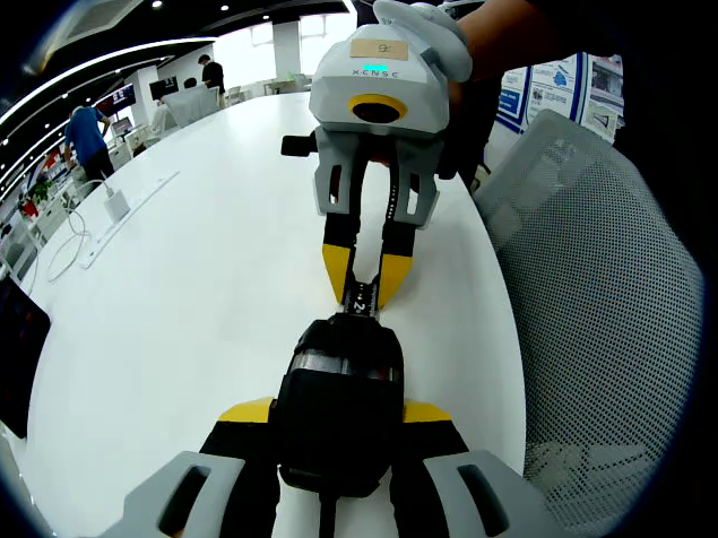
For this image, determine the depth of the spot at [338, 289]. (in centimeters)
roughly 17.7 centimeters
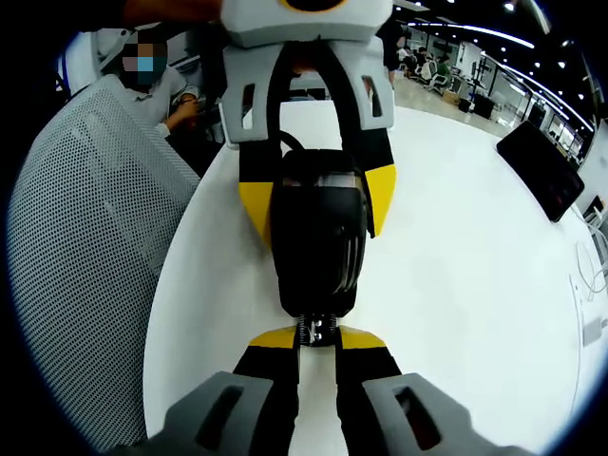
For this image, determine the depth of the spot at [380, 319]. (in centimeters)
roughly 12.5 centimeters
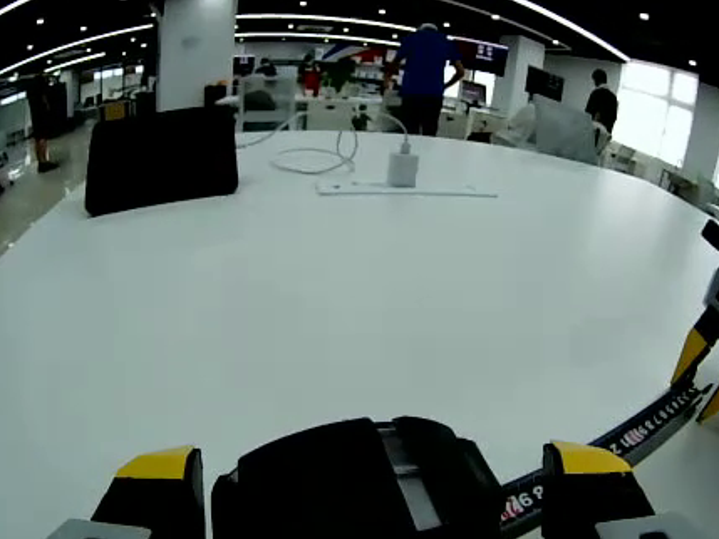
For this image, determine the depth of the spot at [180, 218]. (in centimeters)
roughly 38.8 centimeters
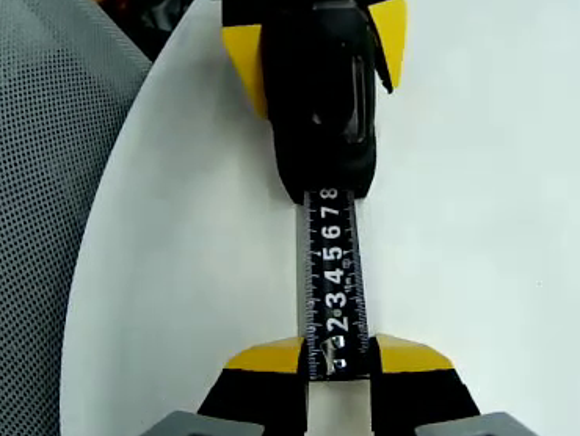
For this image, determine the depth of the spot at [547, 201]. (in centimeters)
roughly 14.0 centimeters
